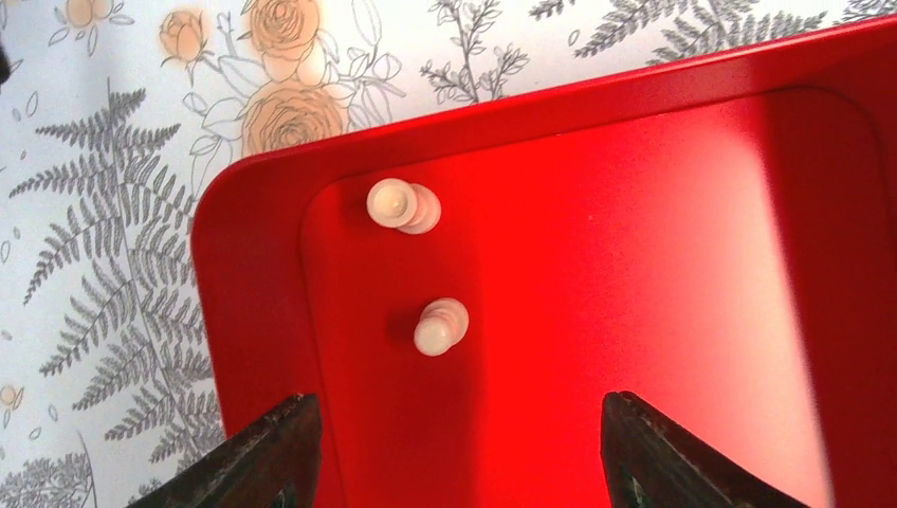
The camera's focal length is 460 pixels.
From the wrist cam's point of view, where is the floral cloth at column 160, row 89 relative to the gripper's aim, horizontally and vertically?
=> 11.2 centimeters left, 5.5 centimeters up.
How far is the red tray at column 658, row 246 displaced sideways from the gripper fingers?
=> 6.4 centimeters right.
Please estimate how far the floral cloth lies ahead of the gripper tips along its pointing axis.
=> About 10.7 centimeters.
From the fingertips, how far forward (along the gripper axis) is the red tray?
=> About 6.2 centimeters.
